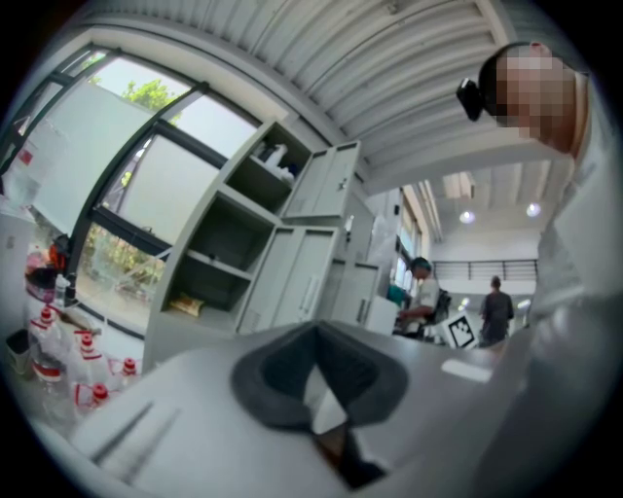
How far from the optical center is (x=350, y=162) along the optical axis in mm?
514

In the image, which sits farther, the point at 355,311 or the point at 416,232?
the point at 416,232

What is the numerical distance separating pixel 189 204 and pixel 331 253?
1220 mm

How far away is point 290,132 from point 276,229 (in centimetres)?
49.3

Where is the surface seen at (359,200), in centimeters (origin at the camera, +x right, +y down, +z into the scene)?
(30.7, -32.3, 91.5)

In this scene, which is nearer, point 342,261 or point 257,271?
point 257,271

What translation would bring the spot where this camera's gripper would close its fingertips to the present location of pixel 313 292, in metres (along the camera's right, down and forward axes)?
(-0.006, 0.058, 0.264)

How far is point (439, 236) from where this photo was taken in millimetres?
5432

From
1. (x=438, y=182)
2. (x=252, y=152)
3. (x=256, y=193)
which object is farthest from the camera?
(x=438, y=182)

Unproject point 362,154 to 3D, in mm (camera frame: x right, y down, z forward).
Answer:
(626, -1211, 1609)

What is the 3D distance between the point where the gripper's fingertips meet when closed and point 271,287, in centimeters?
36.7

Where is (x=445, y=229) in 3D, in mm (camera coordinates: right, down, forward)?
(5903, -927, 5207)

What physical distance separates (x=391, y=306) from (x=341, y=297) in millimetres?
678

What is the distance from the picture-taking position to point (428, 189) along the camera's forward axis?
12.197ft

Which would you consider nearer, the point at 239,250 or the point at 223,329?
the point at 223,329

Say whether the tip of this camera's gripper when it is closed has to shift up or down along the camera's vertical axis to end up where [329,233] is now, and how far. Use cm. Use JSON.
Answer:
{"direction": "up", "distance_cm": 10.0}

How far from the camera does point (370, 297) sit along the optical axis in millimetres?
554

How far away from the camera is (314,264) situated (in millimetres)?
412

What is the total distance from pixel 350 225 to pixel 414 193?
4499 mm

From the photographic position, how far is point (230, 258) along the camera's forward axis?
2.531 ft

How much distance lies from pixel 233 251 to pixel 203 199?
447mm

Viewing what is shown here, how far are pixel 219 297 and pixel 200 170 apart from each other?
1039 mm

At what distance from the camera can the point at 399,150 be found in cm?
136.1

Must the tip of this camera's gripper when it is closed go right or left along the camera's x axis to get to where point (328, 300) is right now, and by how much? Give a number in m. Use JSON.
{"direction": "right", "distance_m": 0.062}

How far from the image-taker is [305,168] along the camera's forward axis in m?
0.634

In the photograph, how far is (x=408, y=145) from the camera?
1262mm

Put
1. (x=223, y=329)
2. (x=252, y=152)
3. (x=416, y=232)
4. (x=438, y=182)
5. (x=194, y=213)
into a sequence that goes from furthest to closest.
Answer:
(x=416, y=232) → (x=438, y=182) → (x=252, y=152) → (x=223, y=329) → (x=194, y=213)
